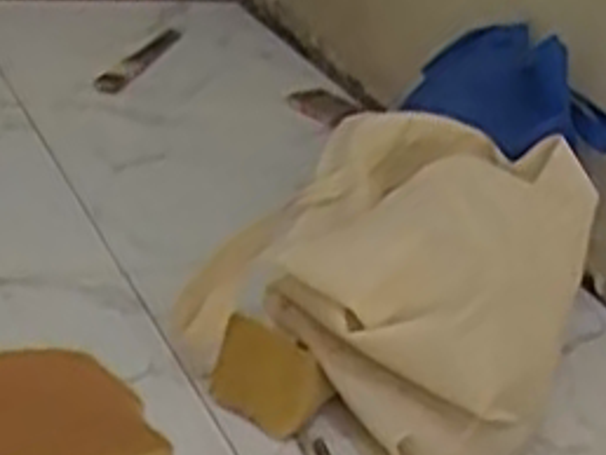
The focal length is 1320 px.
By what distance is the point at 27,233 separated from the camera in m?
1.23

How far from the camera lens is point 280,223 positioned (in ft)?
3.78

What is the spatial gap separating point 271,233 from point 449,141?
0.674ft

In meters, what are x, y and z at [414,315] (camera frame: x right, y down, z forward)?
(0.089, 0.070, 1.052)

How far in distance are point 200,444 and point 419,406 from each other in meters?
0.19

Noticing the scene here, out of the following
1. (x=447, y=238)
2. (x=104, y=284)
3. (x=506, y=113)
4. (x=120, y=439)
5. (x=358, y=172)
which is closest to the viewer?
(x=120, y=439)

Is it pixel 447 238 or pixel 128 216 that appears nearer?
pixel 447 238

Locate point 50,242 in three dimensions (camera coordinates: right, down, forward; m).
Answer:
(-0.239, 0.014, 1.239)

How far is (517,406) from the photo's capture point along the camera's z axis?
3.594 ft

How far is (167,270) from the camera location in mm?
1389

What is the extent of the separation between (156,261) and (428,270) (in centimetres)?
42.8

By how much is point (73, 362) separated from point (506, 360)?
0.40 m

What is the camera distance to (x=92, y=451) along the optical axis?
2.638ft

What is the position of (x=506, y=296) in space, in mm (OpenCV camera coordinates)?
(163, 56, 1066)

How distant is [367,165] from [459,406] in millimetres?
231

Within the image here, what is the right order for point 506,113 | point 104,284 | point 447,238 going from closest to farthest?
point 447,238, point 104,284, point 506,113

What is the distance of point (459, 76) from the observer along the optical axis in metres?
1.50

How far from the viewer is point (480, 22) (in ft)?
5.00

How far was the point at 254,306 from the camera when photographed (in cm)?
112.9

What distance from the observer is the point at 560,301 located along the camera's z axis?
1099mm

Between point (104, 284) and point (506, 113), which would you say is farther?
point (506, 113)

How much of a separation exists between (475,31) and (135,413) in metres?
0.81

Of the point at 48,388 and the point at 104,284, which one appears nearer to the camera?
the point at 48,388
